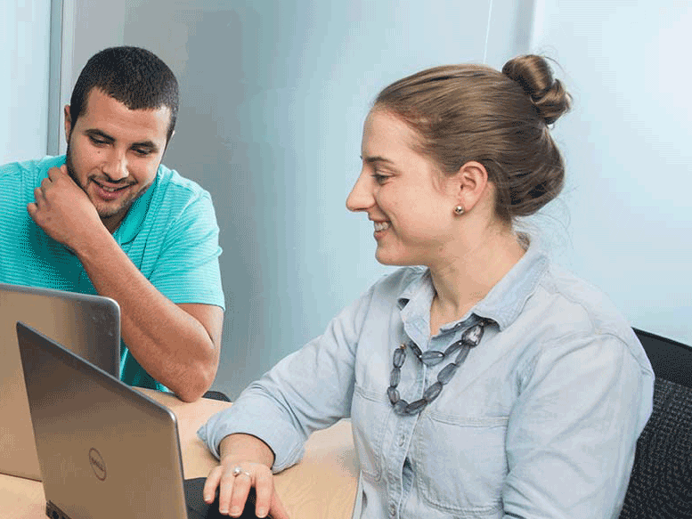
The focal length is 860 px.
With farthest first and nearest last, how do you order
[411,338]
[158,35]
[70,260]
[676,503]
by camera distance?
[158,35] → [70,260] → [411,338] → [676,503]

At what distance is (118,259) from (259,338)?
1.23 metres

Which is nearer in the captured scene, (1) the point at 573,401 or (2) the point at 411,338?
(1) the point at 573,401

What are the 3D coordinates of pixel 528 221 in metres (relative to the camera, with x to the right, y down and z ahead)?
(0.28, -0.06, 1.31)

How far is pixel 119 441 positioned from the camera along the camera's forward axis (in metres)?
0.85

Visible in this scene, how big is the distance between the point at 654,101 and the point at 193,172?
1.42 m

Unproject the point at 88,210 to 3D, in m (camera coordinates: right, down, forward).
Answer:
(-0.50, -0.10, 1.70)

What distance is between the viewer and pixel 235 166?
2.75 metres

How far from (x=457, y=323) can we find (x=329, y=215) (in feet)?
5.08

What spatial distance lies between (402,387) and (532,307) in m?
0.22

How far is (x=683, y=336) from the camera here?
7.57ft

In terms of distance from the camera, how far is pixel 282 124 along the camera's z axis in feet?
8.83

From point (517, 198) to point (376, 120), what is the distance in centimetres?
23

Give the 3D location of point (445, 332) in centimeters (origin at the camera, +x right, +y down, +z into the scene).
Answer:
(14, 10, 120)

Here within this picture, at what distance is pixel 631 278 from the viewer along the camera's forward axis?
236cm

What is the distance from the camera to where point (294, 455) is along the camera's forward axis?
50.9 inches

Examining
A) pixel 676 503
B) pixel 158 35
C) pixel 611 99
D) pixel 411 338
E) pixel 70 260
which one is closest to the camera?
pixel 676 503

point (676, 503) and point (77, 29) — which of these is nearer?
point (676, 503)

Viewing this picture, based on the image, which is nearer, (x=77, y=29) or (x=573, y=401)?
(x=573, y=401)

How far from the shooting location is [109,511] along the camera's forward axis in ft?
2.96

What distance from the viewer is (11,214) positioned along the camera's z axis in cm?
177

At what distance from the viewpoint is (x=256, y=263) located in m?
2.80

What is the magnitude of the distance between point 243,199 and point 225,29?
53 cm
